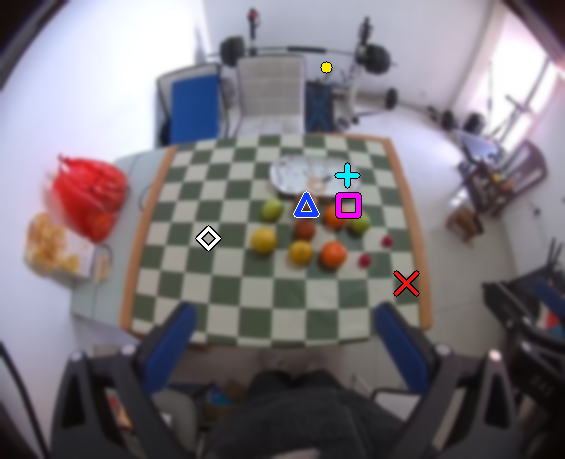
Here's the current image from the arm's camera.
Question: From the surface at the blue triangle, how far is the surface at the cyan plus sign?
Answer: approx 0.208 m

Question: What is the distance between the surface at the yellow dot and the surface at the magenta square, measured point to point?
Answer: My estimate is 2.066 m.

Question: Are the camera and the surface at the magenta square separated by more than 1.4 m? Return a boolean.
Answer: False

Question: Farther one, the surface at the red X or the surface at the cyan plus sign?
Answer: It's the surface at the cyan plus sign.

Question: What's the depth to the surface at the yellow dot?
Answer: Somewhere near 1.731 m.

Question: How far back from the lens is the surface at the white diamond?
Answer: Close to 0.579 m.

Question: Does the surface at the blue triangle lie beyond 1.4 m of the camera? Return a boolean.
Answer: False

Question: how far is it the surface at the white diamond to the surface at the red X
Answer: approx 0.566 m

